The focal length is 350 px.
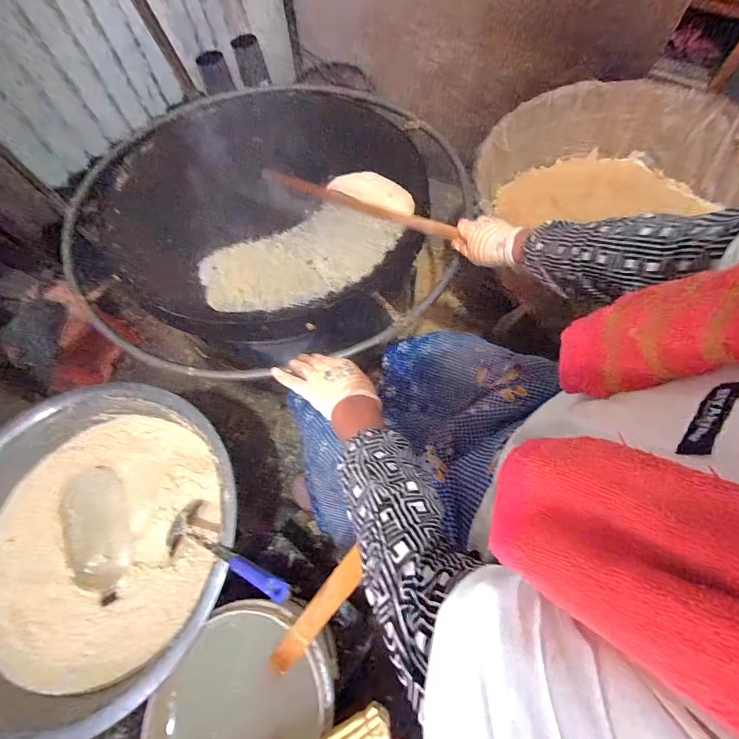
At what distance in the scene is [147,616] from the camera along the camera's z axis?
60.6 cm

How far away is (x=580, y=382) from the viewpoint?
270mm

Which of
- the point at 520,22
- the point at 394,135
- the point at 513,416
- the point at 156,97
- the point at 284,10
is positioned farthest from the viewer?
the point at 156,97

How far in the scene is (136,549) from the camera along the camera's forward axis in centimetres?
64.4

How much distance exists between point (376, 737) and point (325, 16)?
1949mm

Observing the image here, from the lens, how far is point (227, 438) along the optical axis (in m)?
1.021

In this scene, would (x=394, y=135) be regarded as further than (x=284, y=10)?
No

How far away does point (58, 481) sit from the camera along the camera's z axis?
0.692 m

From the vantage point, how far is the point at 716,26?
2.927 ft

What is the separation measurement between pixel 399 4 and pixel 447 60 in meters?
0.207

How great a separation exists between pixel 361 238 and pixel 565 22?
1.073 metres

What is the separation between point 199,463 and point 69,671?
0.361 metres

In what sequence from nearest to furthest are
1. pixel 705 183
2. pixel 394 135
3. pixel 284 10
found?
pixel 394 135 → pixel 705 183 → pixel 284 10

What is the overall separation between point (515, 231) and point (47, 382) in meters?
1.270

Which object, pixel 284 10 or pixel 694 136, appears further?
pixel 284 10

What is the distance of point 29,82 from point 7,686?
1644 millimetres

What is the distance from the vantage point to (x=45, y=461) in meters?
0.712

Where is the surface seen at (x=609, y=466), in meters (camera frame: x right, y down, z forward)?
(0.107, 0.043, 0.156)

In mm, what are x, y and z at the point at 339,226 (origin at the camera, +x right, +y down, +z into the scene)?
(-55, -263, 650)

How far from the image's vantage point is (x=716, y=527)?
4.73 inches

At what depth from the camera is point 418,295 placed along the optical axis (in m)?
1.232

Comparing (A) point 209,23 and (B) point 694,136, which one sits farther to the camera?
(A) point 209,23

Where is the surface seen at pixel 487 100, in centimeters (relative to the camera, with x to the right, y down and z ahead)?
(42.2, -96.3, 126.4)
